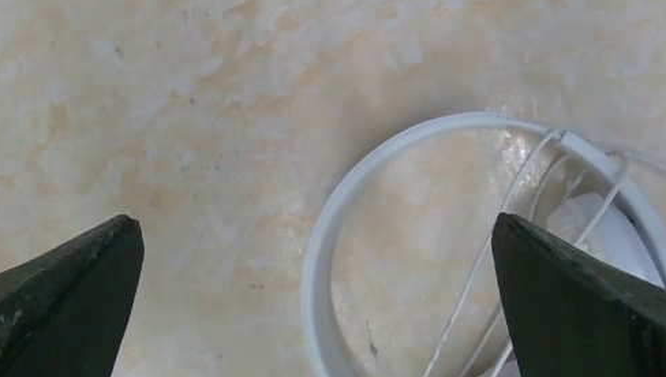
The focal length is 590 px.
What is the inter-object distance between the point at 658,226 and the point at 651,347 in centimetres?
21.8

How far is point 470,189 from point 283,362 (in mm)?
151

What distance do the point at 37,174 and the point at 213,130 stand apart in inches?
4.63

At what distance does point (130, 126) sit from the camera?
359 millimetres

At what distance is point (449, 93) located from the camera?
0.336 metres

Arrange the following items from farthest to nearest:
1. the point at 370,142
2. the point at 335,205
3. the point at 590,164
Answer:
the point at 370,142 → the point at 335,205 → the point at 590,164

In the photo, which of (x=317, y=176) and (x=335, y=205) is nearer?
(x=335, y=205)

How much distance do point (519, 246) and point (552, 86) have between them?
8.87 inches

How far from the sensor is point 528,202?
0.336 meters

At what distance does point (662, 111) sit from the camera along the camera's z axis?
0.324 metres

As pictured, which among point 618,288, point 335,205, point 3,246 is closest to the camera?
point 618,288

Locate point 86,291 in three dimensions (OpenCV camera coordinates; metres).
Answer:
(-0.047, 0.020, 0.115)

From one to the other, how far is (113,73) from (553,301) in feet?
1.036

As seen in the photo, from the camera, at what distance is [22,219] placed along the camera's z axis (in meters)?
0.372

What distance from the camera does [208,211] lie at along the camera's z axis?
1.175 ft

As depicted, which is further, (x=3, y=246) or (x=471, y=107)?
(x=3, y=246)

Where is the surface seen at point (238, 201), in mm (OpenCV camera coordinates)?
(-57, 7, 356)

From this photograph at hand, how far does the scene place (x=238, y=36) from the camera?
347 mm

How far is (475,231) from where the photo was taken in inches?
13.42

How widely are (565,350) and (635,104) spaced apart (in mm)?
263

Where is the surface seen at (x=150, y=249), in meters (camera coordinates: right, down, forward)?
(-0.111, 0.037, 0.364)

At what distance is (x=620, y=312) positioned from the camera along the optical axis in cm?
8.8
